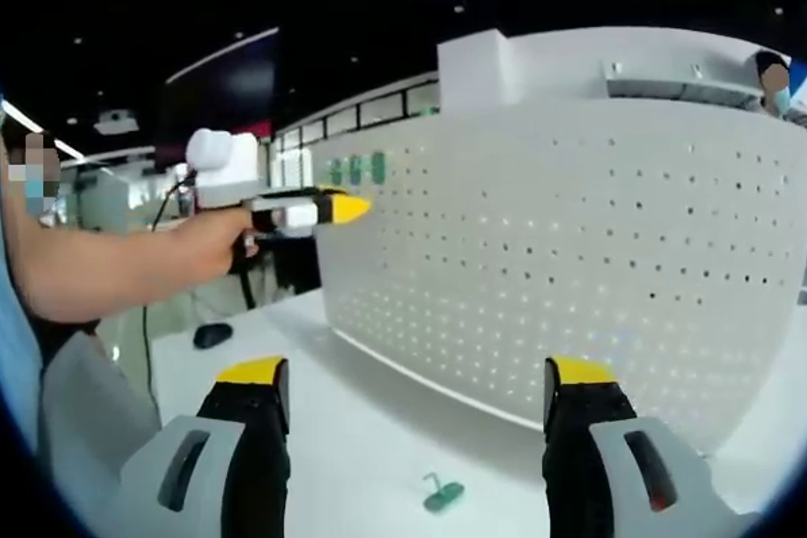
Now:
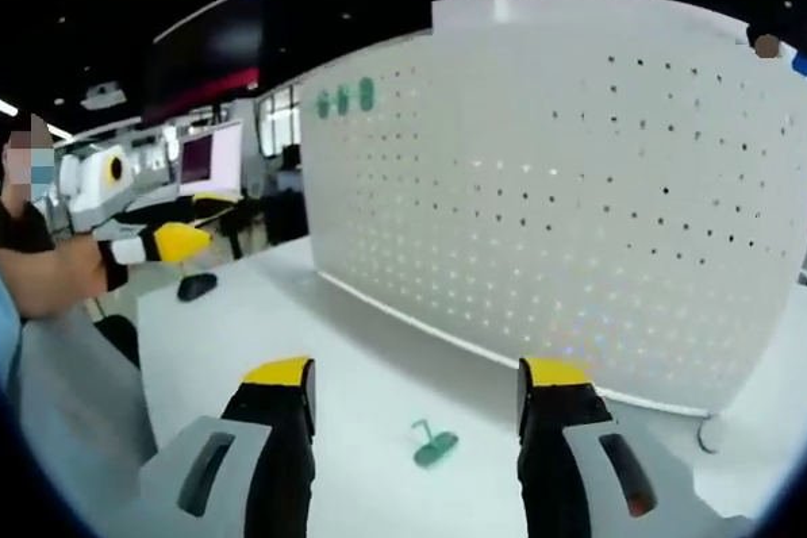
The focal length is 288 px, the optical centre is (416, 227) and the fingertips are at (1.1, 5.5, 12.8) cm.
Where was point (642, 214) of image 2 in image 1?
[641, 262]
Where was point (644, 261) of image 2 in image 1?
[644, 305]
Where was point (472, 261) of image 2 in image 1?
[480, 312]
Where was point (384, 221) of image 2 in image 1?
[396, 279]
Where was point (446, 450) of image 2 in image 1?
[453, 498]
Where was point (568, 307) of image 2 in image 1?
[571, 352]
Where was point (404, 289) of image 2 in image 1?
[416, 340]
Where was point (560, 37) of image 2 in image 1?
[561, 110]
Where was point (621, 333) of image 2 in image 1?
[623, 374]
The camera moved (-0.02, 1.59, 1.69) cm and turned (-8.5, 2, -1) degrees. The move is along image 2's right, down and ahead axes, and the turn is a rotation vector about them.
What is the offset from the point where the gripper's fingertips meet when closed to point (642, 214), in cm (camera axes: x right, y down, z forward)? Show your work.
In image 1: (641, 262)
Lens distortion: large, but it mostly cancels out here
Corrected for the turn = (641, 262) rotated by (8.5, -2, 1) degrees = (623, 222)
Disparity in x = 623 − 642 = -19 px
Pixels from centre = 623 − 416 = 207 px
Depth = (focal length × move right − pixels from centre × move ahead) ÷ disparity = (288 × (-0.02) − 207 × 1.69) ÷ (-19) = (-5.76 − 349.83) ÷ (-19) = -355.59 ÷ (-19) = 18.7 cm
Right of the camera ≈ 19.1 cm
Down from the camera ≈ -1.1 cm
From the fingertips = (right, down, depth) − fingertips = (19.1, -1.1, 18.7) − (1.1, 5.5, 12.8) = (18.0, -6.6, 5.9) cm
Between the fingers? no
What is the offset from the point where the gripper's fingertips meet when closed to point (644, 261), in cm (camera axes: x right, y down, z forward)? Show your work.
In image 1: (644, 305)
Lens distortion: too large to triangulate
Estimated depth ≈ 18.8 cm
Right of the camera ≈ 19.5 cm
Down from the camera ≈ 2.9 cm
From the fingertips = (right, down, depth) − fingertips = (19.5, 2.9, 18.8) − (1.1, 5.5, 12.8) = (18.4, -2.6, 6.0) cm
Between the fingers? no
